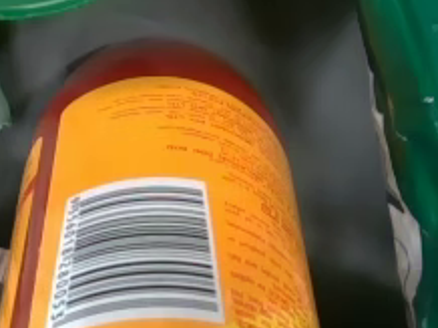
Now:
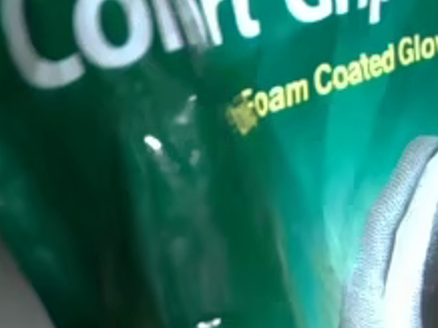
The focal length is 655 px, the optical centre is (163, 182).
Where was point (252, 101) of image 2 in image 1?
out of view
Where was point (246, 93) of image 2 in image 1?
out of view
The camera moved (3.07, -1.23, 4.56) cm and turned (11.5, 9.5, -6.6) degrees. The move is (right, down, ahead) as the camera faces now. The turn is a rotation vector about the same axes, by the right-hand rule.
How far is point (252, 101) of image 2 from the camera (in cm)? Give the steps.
Match in image 1: out of view, so can't triangulate
Depth ≈ 7.9 cm
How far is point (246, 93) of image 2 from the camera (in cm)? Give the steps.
Match in image 1: out of view, so can't triangulate
Depth ≈ 7.8 cm
